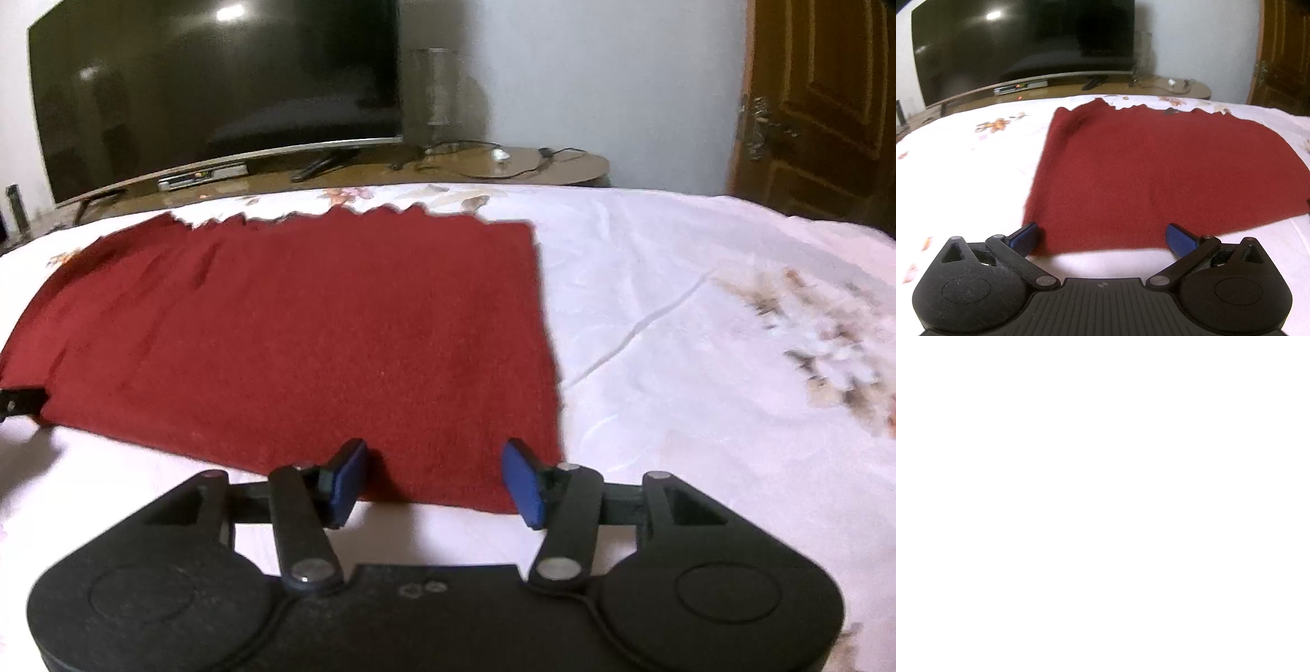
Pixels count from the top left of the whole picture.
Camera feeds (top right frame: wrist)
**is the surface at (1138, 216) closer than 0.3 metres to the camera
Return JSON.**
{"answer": true}

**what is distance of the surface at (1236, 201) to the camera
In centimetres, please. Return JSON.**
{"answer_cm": 17.2}

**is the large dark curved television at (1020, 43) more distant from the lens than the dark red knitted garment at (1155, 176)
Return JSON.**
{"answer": true}

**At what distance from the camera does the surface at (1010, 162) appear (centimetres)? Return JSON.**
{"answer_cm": 22.6}

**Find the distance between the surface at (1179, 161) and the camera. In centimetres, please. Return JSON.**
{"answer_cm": 21.6}

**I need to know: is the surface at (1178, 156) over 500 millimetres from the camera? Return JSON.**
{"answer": false}

